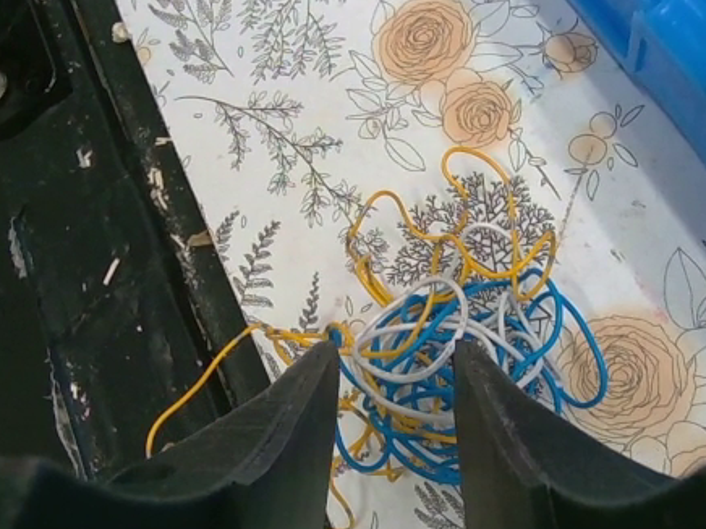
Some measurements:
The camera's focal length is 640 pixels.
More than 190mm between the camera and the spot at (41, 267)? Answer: Yes.
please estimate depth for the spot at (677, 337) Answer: It's about 187mm away.
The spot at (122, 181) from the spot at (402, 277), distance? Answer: 148mm
